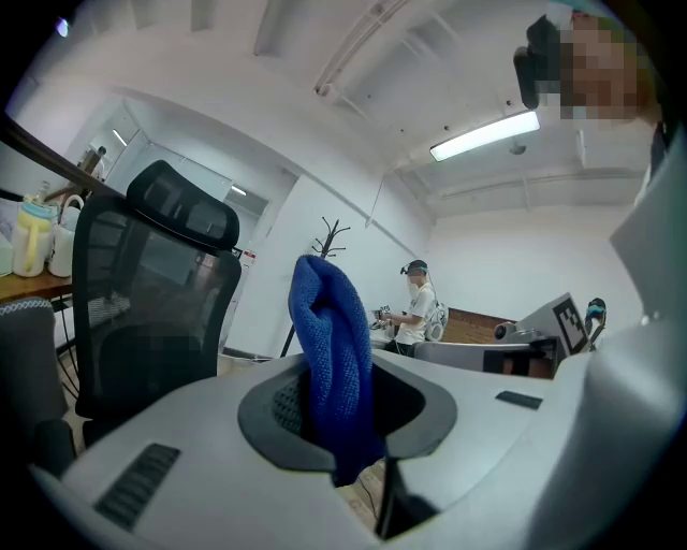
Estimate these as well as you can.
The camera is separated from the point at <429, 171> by 2134 millimeters.
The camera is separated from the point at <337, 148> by 1783 millimeters.
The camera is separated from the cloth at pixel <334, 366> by 72 millimeters.
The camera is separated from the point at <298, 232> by 1680 millimeters.
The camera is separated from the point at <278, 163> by 1614 millimeters.
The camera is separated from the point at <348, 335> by 80 millimeters.
